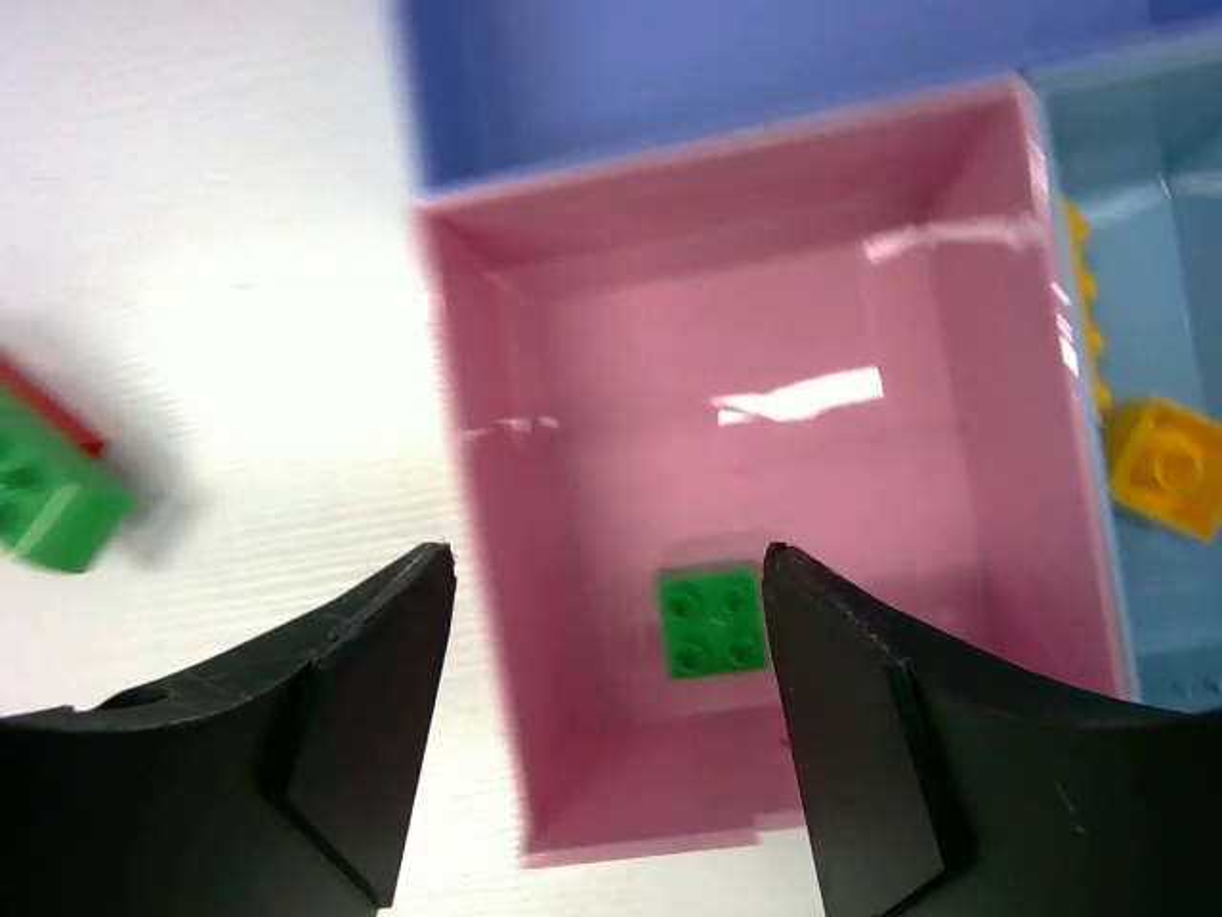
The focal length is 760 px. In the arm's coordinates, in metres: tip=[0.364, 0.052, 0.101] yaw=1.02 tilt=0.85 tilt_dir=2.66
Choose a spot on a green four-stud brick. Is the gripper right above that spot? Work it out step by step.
Green four-stud brick: pixel (711, 619)
Spot straight below the gripper: (634, 515)
Error right in the picture ≈ 0.025 m
Error up in the picture ≈ -0.033 m
Picture right, in the arm's axes = (cos(yaw), sin(yaw)) = (cos(1.02), sin(1.02)) = (0.523, 0.852)
Picture up, in the arm's axes = (-sin(yaw), cos(yaw)) = (-0.852, 0.523)
Move = error right × picture right + error up × picture up = 0.025 × (0.523, 0.852) + (-0.033) × (-0.852, 0.523) = (0.041, 0.004) m
Goal = tip + move = (0.364, 0.052) + (0.041, 0.004) = (0.405, 0.056) m
Length of the move = √(0.041² + 0.004²) = 0.041 m
Lined up (within 0.02 m)? 0.041 ≥ 0.02, so no
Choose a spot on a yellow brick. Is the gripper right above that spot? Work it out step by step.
Yellow brick: pixel (1165, 465)
Spot straight below the gripper: (634, 515)
Error right in the picture ≈ 0.154 m
Error up in the picture ≈ 0.016 m
Picture right, in the arm's axes = (cos(yaw), sin(yaw)) = (cos(1.02), sin(1.02)) = (0.523, 0.852)
Picture up, in the arm's axes = (-sin(yaw), cos(yaw)) = (-0.852, 0.523)
Move = error right × picture right + error up × picture up = 0.154 × (0.523, 0.852) + 0.016 × (-0.852, 0.523) = (0.067, 0.140) m
Goal = tip + move = (0.364, 0.052) + (0.067, 0.140) = (0.431, 0.192) m
Length of the move = √(0.067² + 0.140²) = 0.155 m
Lined up (within 0.02 m)? 0.155 ≥ 0.02, so no
